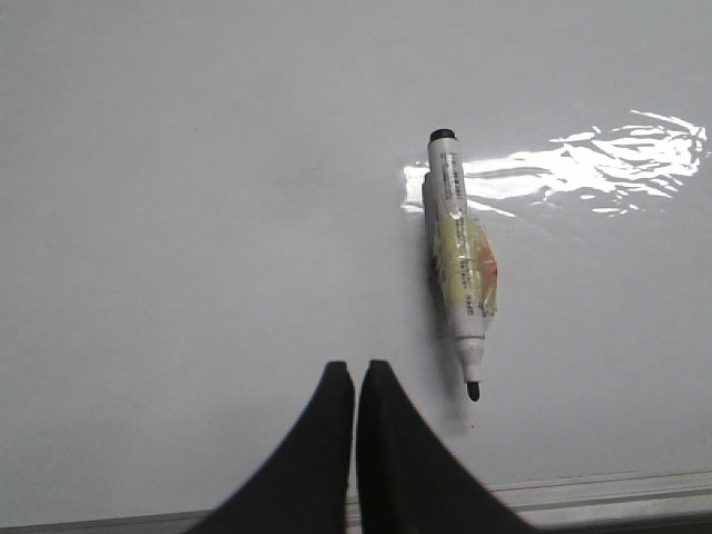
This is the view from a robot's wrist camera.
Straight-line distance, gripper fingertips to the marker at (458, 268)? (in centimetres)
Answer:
13.7
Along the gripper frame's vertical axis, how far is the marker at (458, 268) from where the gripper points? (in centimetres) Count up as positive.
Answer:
-2.3
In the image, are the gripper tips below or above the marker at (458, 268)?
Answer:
below
